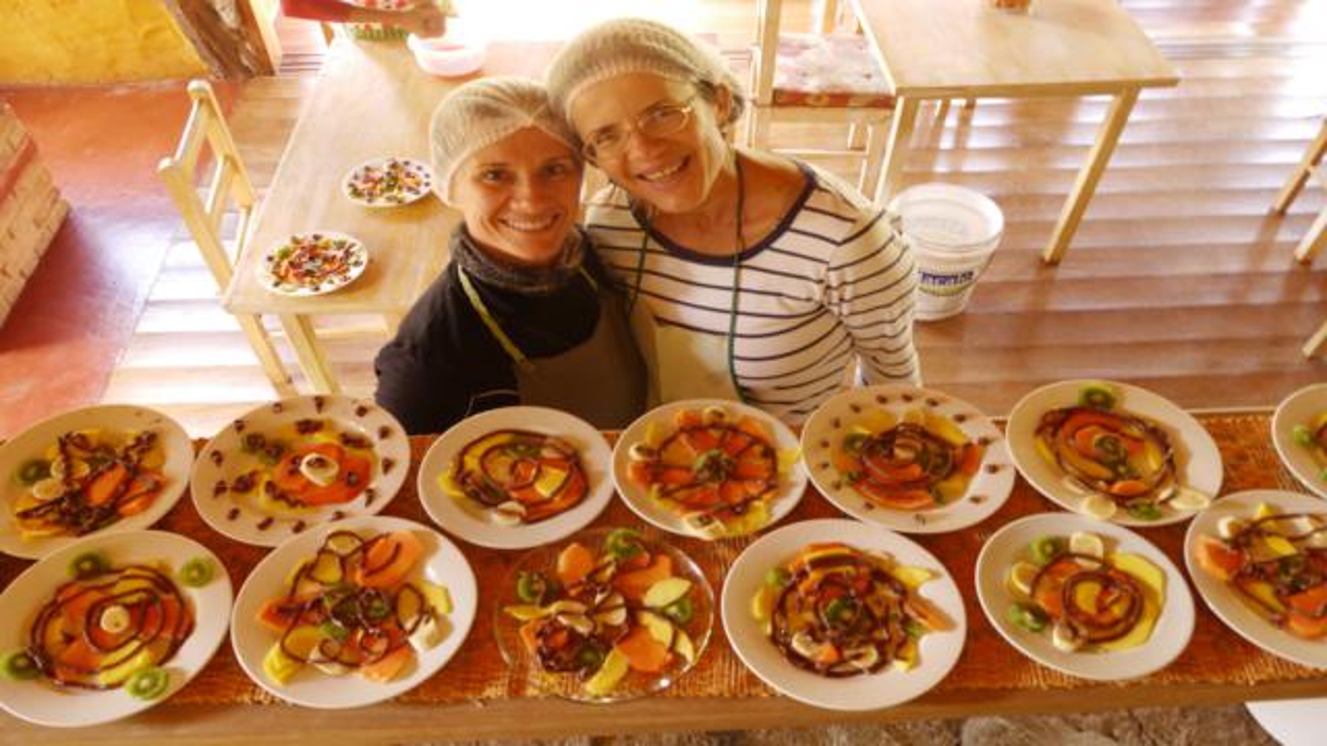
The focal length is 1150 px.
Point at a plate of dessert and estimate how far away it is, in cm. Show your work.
Pixel: (353, 612)
Opposite edges: (235, 647), (473, 577)
Size in pixels = sqrt((473 - 235)^2 + (647 - 577)^2) = 248 px
True size ≈ 26.3 cm
Distance from the camera = focal length * true size / size in pixels = 1150 * 26.3 / 248 = 122.0 cm
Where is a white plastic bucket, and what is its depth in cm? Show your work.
Pixel: (948, 243)
Opposite edges: (946, 318), (948, 185)
Size in pixels = sqrt((948 - 946)^2 + (318 - 185)^2) = 133 px
True size ≈ 29.6 cm
Distance from the camera = focal length * true size / size in pixels = 1150 * 29.6 / 133 = 255.9 cm
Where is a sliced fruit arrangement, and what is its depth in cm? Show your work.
Pixel: (610, 614)
Opposite edges: (502, 610), (708, 620)
Size in pixels = sqrt((708 - 502)^2 + (620 - 610)^2) = 206 px
True size ≈ 21.7 cm
Distance from the camera = focal length * true size / size in pixels = 1150 * 21.7 / 206 = 121.1 cm
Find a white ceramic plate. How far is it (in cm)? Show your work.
Pixel: (351, 684)
Opposite edges: (233, 645), (475, 585)
Size in pixels = sqrt((475 - 233)^2 + (645 - 585)^2) = 249 px
True size ≈ 26.3 cm
Distance from the camera = focal length * true size / size in pixels = 1150 * 26.3 / 249 = 121.5 cm
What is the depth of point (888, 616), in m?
1.213
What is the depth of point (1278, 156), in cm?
318.6
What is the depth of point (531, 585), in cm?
124.1
